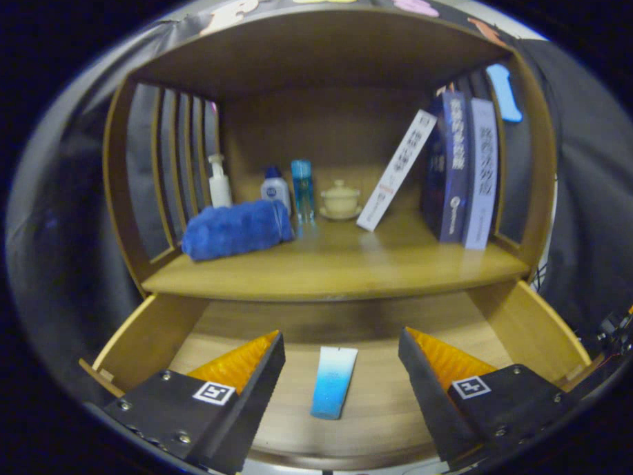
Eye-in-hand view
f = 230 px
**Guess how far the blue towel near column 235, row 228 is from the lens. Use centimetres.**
31.7 centimetres

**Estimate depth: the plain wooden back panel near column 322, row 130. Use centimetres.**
48.2 centimetres

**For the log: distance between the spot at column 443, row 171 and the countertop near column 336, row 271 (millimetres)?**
233 millimetres

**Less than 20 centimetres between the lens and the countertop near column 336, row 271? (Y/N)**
N

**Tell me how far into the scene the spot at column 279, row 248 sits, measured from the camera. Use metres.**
0.343 metres

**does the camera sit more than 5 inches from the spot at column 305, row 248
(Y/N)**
Y

